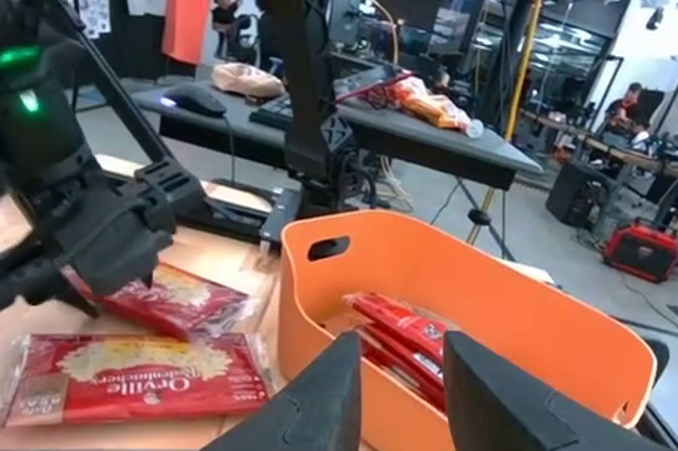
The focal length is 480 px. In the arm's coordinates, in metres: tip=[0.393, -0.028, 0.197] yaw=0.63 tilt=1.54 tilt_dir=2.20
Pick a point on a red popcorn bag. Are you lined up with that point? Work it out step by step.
Red popcorn bag: pixel (89, 377)
Going straight down, the gripper lands: below the image
Gap right in the image ≈ -0.151 m
Gap up in the image ≈ 0.177 m
Image right, in the arm's axes = (cos(yaw), sin(yaw)) = (cos(0.63), sin(0.63)) = (0.808, 0.589)
Image up, in the arm's axes = (-sin(yaw), cos(yaw)) = (-0.589, 0.808)
Move = gap right · image right + gap up · image up = -0.151 · (0.808, 0.589) + 0.177 · (-0.589, 0.808) = (-0.226, 0.054) m
Goal = tip + move = (0.393, -0.028) + (-0.226, 0.054) = (0.167, 0.026) m
Distance to move = √((-0.226)² + 0.054²) = 0.232 m
Lined up (within 0.02 m)? 0.232 ≥ 0.02, so no
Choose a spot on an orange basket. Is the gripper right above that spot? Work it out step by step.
Orange basket: pixel (399, 258)
Going straight down, the gripper lands: below the image
Gap right in the image ≈ 0.060 m
Gap up in the image ≈ 0.367 m
Image right, in the arm's axes = (cos(yaw), sin(yaw)) = (cos(0.63), sin(0.63)) = (0.808, 0.589)
Image up, in the arm's axes = (-sin(yaw), cos(yaw)) = (-0.589, 0.808)
Move = gap right · image right + gap up · image up = 0.060 · (0.808, 0.589) + 0.367 · (-0.589, 0.808) = (-0.168, 0.332) m
Goal = tip + move = (0.393, -0.028) + (-0.168, 0.332) = (0.225, 0.304) m
Distance to move = √((-0.168)² + 0.332²) = 0.372 m
Lined up (within 0.02 m)? 0.372 ≥ 0.02, so no
